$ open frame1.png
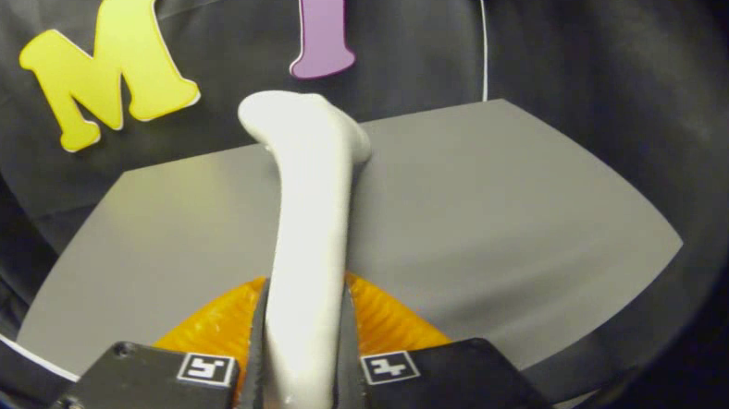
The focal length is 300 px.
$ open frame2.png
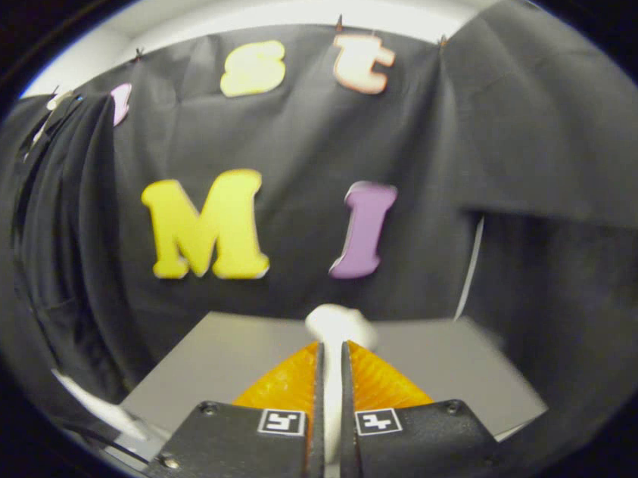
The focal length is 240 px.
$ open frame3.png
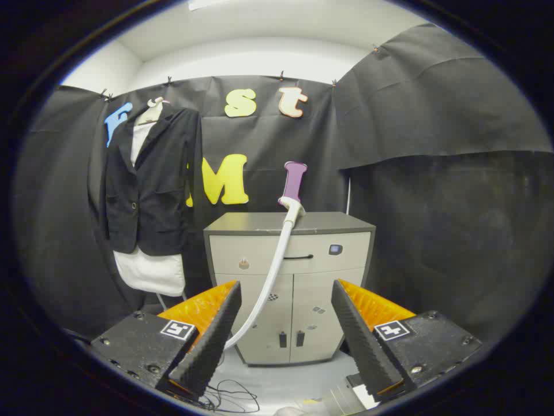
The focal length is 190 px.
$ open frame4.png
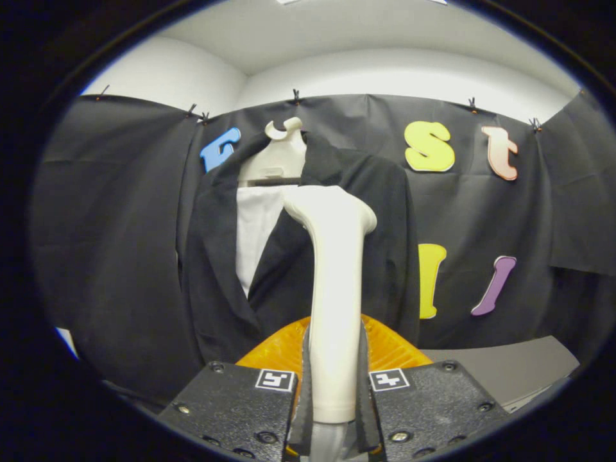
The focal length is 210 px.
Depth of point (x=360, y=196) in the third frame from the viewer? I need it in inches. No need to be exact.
37 in
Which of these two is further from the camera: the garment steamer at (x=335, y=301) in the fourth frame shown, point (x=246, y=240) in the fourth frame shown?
point (x=246, y=240) in the fourth frame shown
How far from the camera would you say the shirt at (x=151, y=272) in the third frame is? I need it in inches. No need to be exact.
20 in
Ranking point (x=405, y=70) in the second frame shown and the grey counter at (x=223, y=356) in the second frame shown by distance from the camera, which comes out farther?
point (x=405, y=70) in the second frame shown
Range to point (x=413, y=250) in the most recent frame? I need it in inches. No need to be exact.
10 in
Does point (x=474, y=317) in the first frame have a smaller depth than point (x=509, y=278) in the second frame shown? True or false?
true
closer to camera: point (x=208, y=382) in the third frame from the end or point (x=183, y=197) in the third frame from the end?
point (x=208, y=382) in the third frame from the end
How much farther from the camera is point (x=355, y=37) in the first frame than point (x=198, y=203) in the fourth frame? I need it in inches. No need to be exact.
8 in
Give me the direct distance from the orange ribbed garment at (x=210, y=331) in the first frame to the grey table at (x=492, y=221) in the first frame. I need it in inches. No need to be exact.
7 in
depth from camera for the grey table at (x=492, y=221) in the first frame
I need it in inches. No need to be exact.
8 in
